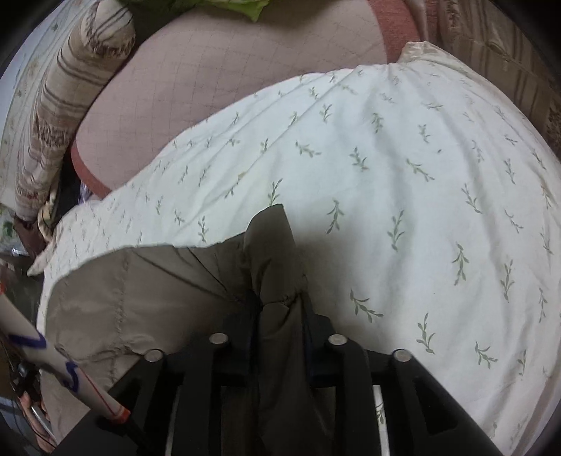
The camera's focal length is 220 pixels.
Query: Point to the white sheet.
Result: (385, 175)
